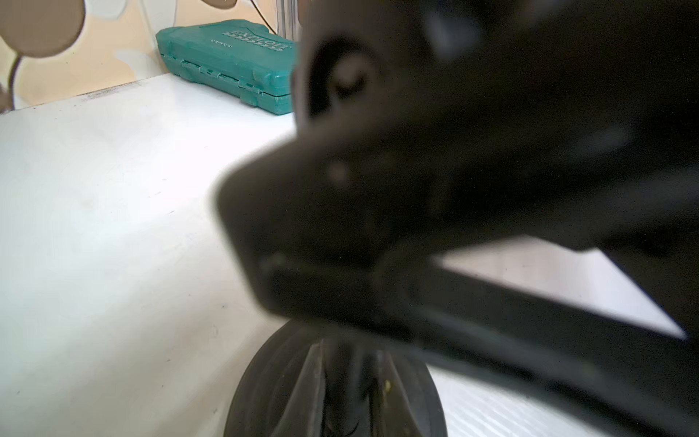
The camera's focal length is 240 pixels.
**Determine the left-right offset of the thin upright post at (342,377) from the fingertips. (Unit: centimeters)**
0.2 cm left

